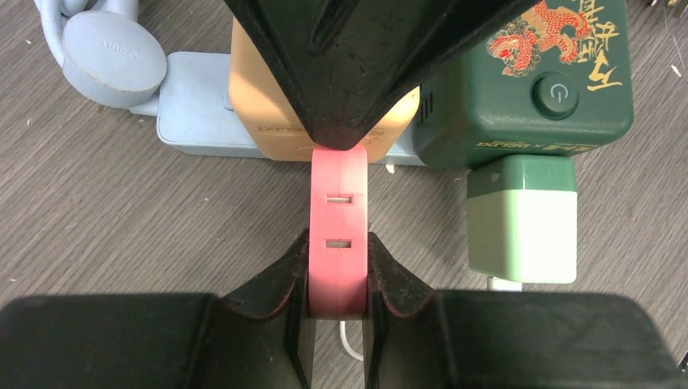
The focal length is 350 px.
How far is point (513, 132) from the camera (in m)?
0.106
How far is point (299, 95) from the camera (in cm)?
7.8
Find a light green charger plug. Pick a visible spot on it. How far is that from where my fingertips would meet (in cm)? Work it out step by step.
Where the fingertips would meet: pixel (337, 238), depth ≈ 14.9 cm
Light green charger plug: pixel (522, 194), depth ≈ 12.1 cm
Ahead = object depth - fingertip depth = 12.1 - 14.9 = -2.8 cm
Right of the fingertips ≈ 6.4 cm
Down from the fingertips ≈ -1.8 cm
Distance = √(ahead² + right² + down²) = √((-2.8)² + 6.4² + (-1.8)²) = 7.2 cm
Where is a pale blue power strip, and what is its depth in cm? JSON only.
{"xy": [201, 130], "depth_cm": 15.3}
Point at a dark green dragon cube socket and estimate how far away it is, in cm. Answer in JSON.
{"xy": [531, 96], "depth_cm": 10.6}
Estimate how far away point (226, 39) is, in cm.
18.7
